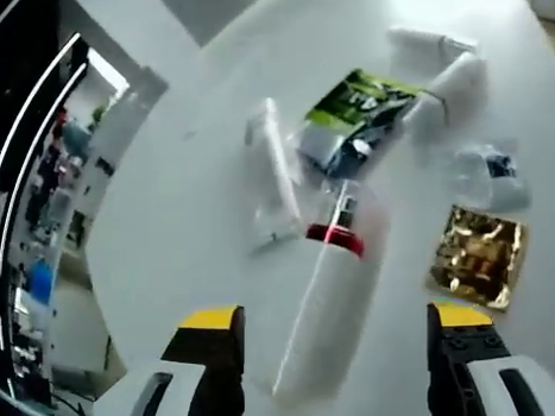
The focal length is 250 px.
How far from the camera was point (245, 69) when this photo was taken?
485 millimetres

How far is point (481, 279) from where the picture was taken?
0.121 meters

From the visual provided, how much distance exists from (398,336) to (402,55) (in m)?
0.313

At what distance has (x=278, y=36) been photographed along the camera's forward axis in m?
0.493

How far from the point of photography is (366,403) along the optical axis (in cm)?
13.2

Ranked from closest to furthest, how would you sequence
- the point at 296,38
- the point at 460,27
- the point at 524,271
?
the point at 524,271, the point at 460,27, the point at 296,38

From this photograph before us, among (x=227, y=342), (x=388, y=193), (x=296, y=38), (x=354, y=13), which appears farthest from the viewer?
(x=296, y=38)

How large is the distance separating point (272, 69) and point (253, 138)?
0.209 meters

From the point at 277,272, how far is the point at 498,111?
10.13 inches

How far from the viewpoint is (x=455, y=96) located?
165mm

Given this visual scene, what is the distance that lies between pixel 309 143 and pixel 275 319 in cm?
17.9

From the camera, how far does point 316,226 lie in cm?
17.8

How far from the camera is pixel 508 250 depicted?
0.115 metres

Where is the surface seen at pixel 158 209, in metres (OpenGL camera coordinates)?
(-0.216, -0.005, -0.420)

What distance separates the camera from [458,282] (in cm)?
13.1

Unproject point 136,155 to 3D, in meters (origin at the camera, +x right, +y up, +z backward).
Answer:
(-0.455, 0.158, -0.698)

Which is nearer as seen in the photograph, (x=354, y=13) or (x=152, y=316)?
(x=152, y=316)

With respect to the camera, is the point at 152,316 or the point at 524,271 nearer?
the point at 524,271

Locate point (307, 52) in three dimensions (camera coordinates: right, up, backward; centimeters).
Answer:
(4.0, 26.6, -37.5)

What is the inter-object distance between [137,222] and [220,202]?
0.268m

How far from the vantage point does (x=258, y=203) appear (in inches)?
10.05

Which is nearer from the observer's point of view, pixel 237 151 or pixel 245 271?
pixel 245 271

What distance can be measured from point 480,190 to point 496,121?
7.7 cm
